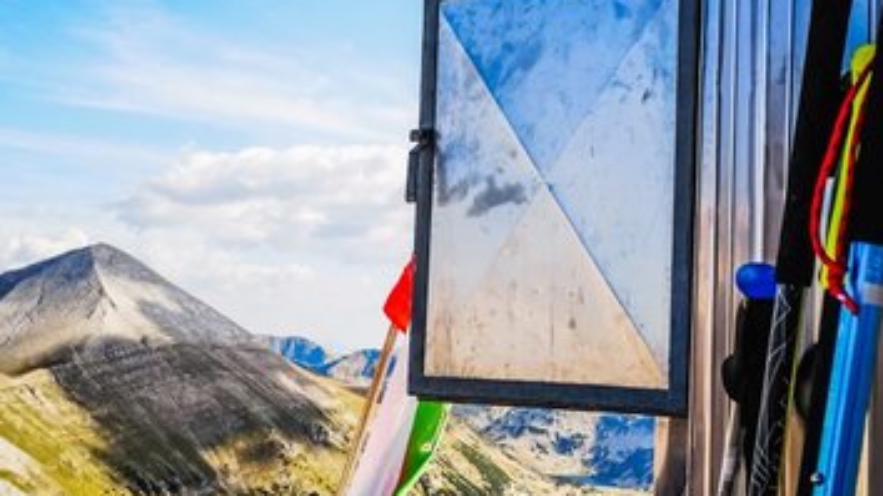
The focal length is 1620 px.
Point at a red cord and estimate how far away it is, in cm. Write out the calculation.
Location: (841, 193)
Endpoints: (829, 292), (869, 61)
Size in pixels = √((869 − 829)² + (292 − 61)²) = 234 px
True size ≈ 12.5 cm
Depth = focal length × true size ÷ size in pixels = 1620 × 12.5 ÷ 234 = 86.5 cm
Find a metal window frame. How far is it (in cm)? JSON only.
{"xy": [684, 195], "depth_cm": 146.2}
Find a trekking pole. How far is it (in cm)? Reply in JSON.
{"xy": [737, 447], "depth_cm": 114.5}
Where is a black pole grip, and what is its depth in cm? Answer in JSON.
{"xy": [824, 43], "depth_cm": 92.8}
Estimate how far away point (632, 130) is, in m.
1.507
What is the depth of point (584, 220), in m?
1.543
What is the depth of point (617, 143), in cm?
151.8
